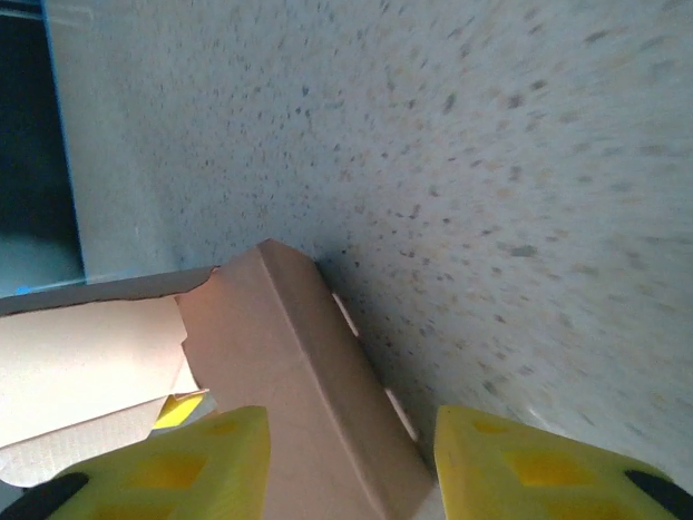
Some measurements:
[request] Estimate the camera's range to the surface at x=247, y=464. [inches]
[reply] The surface at x=247, y=464 appears at a camera distance of 3.0 inches.
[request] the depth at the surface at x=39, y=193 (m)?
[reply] The surface at x=39, y=193 lies at roughly 0.715 meters from the camera.
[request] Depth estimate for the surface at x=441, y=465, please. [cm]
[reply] The camera is separated from the surface at x=441, y=465 by 8.7 centimeters.
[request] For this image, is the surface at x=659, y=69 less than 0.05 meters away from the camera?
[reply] No.
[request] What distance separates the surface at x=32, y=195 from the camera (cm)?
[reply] The surface at x=32, y=195 appears at a camera distance of 70.9 centimeters.
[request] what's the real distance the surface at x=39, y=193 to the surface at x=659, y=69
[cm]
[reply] The distance from the surface at x=39, y=193 to the surface at x=659, y=69 is 85.2 centimeters.
